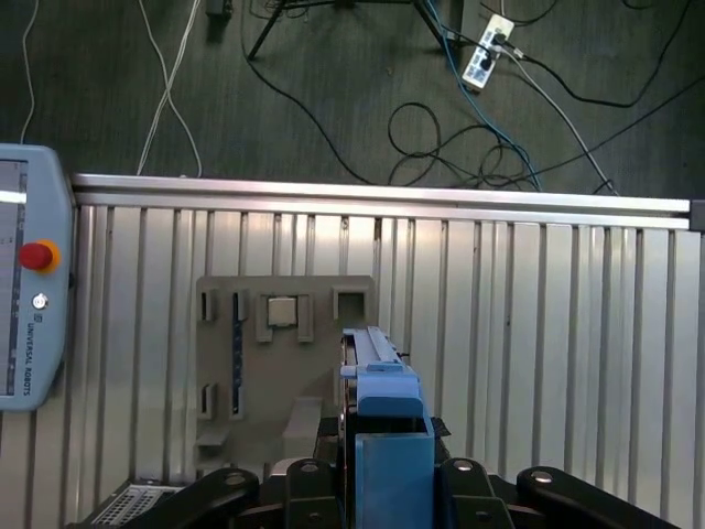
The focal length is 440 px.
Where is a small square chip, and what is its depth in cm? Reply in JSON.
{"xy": [282, 313], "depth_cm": 50.2}
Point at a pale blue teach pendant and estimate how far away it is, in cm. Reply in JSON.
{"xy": [29, 276], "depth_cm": 48.0}
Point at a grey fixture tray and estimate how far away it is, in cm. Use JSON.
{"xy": [219, 332], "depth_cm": 50.8}
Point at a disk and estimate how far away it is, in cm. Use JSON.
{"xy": [382, 392], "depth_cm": 12.5}
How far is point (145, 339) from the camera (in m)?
0.516
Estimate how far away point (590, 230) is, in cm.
52.8
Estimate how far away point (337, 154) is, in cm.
137.6
